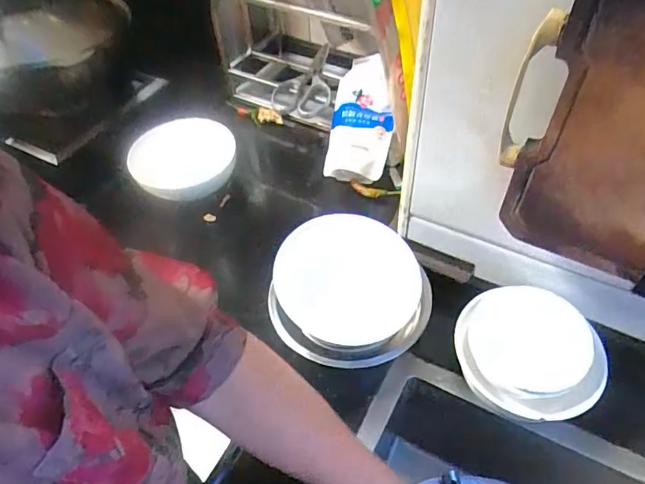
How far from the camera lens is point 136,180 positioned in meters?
0.739

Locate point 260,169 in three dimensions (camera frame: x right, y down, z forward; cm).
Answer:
(-12.3, -14.5, 98.3)

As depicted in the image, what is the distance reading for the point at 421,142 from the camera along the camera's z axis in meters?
0.505

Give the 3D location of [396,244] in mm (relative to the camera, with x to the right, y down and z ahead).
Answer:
(80, 3, 522)

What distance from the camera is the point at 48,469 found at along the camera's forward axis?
228 millimetres

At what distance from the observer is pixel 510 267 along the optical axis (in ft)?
1.759

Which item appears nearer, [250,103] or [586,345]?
[586,345]

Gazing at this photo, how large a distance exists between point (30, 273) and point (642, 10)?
14.24 inches

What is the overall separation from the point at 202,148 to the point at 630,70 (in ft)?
1.868

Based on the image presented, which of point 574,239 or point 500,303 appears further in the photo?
point 500,303

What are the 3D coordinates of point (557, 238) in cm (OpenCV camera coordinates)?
(21.2, -0.3, 42.8)

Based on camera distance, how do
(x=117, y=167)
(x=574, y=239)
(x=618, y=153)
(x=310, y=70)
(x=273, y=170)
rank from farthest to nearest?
(x=273, y=170), (x=310, y=70), (x=117, y=167), (x=574, y=239), (x=618, y=153)

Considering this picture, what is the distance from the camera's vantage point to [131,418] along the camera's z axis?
1.038ft

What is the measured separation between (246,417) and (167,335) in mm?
101

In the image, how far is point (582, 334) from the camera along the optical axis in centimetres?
45.2

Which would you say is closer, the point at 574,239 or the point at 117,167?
the point at 574,239

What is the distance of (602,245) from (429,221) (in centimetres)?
19.1

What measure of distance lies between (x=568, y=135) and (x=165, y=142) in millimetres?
575

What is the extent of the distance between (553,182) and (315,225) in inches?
9.54

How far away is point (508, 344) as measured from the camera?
47.8cm

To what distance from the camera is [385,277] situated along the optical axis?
0.538 meters

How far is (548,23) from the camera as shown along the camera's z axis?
322 millimetres

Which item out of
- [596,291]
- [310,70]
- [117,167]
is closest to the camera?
[596,291]
